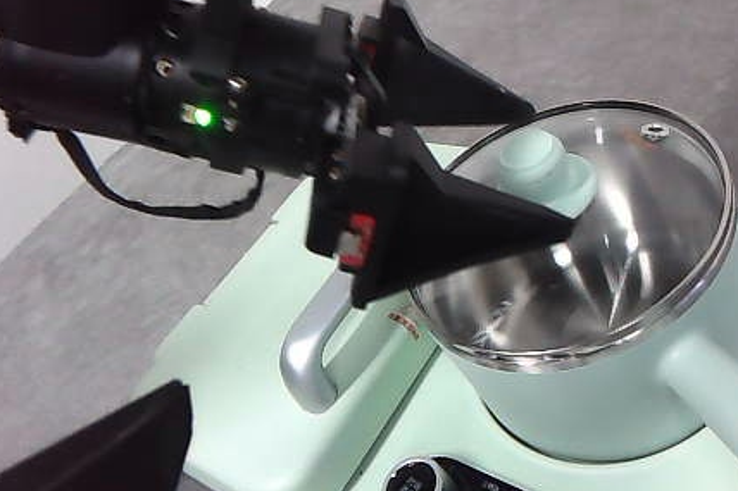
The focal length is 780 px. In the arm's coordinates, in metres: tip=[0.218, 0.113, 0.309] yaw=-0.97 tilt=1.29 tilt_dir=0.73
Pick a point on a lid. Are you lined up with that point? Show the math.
Lid: pixel (590, 155)
Where the gripper would land if lowered straight down: below the picture
Offset right in the picture ≈ 0.007 m
Offset up in the picture ≈ 0.233 m
Picture right, in the arm's axes = (cos(yaw), sin(yaw)) = (cos(-0.97), sin(-0.97)) = (0.565, -0.825)
Picture up, in the arm's axes = (-sin(yaw), cos(yaw)) = (0.825, 0.565)
Move = offset right × picture right + offset up × picture up = 0.007 × (0.565, -0.825) + 0.233 × (0.825, 0.565) = (0.196, 0.126) m
Goal = tip + move = (0.218, 0.113) + (0.196, 0.126) = (0.414, 0.239) m
Distance to move = √(0.196² + 0.126²) = 0.233 m
Lined up (within 0.02 m)? 0.233 ≥ 0.02, so no
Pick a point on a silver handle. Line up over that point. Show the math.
Silver handle: pixel (304, 371)
Where the gripper would land if lowered straight down: below the picture
Offset right in the picture ≈ -0.163 m
Offset up in the picture ≈ 0.181 m
Picture right, in the arm's axes = (cos(yaw), sin(yaw)) = (cos(-0.97), sin(-0.97)) = (0.565, -0.825)
Picture up, in the arm's axes = (-sin(yaw), cos(yaw)) = (0.825, 0.565)
Move = offset right × picture right + offset up × picture up = -0.163 × (0.565, -0.825) + 0.181 × (0.825, 0.565) = (0.057, 0.237) m
Goal = tip + move = (0.218, 0.113) + (0.057, 0.237) = (0.275, 0.350) m
Distance to move = √(0.057² + 0.237²) = 0.244 m
Already lined up (within 0.02 m)? 0.244 ≥ 0.02, so no
